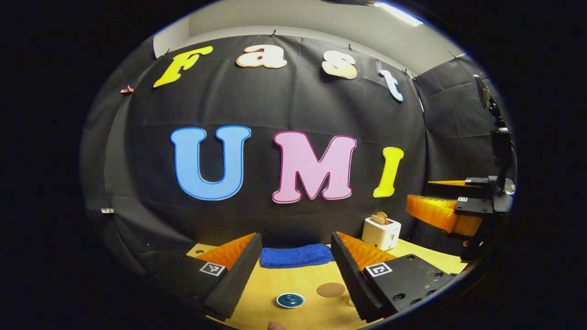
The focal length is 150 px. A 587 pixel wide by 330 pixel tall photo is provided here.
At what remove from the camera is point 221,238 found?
0.562 m

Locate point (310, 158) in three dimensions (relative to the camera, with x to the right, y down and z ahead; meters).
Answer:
(0.065, -0.036, 0.552)

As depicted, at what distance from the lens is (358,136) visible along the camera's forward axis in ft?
1.918

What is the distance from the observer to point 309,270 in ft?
1.499

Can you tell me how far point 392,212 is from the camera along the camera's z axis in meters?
0.647

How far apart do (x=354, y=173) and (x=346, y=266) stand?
22.05 inches

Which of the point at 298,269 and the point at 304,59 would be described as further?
the point at 304,59

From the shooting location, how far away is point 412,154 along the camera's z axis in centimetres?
61.9

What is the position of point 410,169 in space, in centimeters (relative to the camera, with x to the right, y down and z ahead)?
(65.6, 2.0, 62.6)

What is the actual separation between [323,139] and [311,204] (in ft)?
0.997

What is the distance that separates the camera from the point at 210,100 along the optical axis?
46.7 cm

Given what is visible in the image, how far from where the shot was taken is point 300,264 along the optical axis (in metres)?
0.501

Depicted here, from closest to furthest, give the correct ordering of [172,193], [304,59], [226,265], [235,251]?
[226,265], [235,251], [172,193], [304,59]

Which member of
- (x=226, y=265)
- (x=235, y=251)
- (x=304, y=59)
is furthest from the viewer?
(x=304, y=59)

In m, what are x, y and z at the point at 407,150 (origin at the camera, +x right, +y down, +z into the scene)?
(0.623, -0.103, 0.613)

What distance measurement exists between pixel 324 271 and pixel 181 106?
992mm

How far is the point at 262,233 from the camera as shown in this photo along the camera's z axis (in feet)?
1.900

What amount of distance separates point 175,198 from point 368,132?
3.003 ft

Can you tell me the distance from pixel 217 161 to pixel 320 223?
0.531 m

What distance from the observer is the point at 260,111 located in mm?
515

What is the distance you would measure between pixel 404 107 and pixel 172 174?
1.239 metres

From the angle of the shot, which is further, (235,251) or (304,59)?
(304,59)
